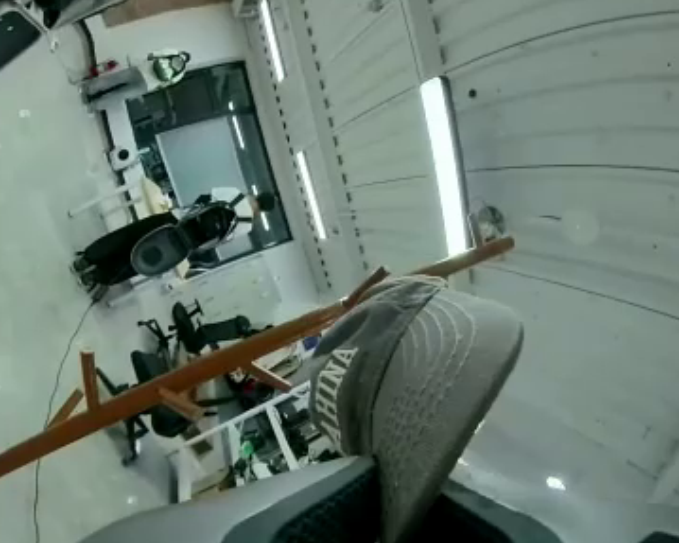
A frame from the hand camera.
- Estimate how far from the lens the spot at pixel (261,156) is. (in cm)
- roughly 527.1 centimetres
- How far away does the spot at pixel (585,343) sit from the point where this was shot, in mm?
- roughly 1421 millimetres
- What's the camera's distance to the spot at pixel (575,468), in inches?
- roughly 63.0 inches
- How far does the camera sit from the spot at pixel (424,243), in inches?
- roughly 105.2 inches
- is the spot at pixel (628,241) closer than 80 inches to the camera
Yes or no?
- yes
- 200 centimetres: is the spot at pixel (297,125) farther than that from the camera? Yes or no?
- yes
